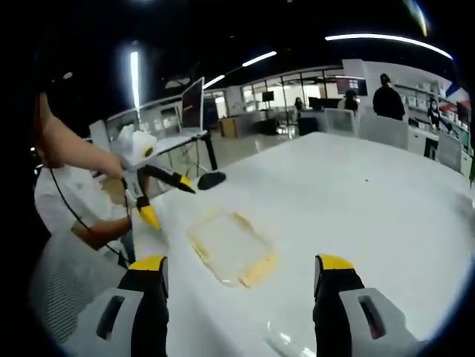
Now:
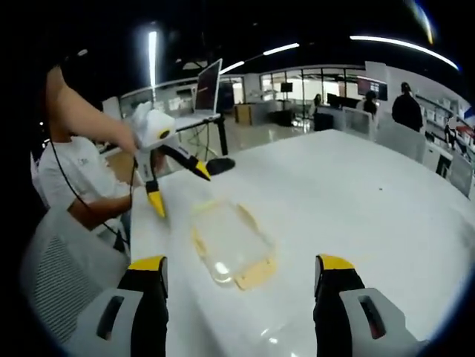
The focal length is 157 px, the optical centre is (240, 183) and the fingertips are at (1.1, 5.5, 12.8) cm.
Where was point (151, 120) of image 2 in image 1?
[136, 141]
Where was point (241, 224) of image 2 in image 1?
[239, 230]
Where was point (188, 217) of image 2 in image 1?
[188, 229]
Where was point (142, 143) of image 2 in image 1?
[128, 163]
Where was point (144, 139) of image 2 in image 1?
[130, 158]
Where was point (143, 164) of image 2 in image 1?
[132, 183]
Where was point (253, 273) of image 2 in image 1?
[255, 271]
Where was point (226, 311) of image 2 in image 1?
[234, 308]
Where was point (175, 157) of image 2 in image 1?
[159, 176]
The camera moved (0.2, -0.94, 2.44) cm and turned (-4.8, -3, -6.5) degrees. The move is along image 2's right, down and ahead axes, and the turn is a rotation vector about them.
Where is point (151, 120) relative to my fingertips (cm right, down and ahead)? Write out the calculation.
Same point in image 1: (136, 141)
Lens distortion: too large to triangulate
Depth by eye ≈ 22.4 cm
Right of the camera ≈ -15.2 cm
Down from the camera ≈ -10.7 cm
From the fingertips = (right, down, depth) − fingertips = (-15.2, -10.7, 22.4) − (1.1, 5.5, 12.8) = (-16.3, -16.2, 9.6) cm
Between the fingers? no
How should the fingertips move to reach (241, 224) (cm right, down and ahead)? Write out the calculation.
Same point in image 1: (239, 230)
Lens distortion: small
With the camera's turn undone = (239, 230) rotated by (4.8, 3, 6.5) degrees = (243, 216)
Shift in y = 216 − 224 = -8 px, too small to triangulate
Depth by eye ≈ 28.9 cm
Right of the camera ≈ 0.2 cm
Down from the camera ≈ 7.8 cm
From the fingertips = (right, down, depth) − fingertips = (0.2, 7.8, 28.9) − (1.1, 5.5, 12.8) = (-0.9, 2.3, 16.1) cm
Between the fingers? no
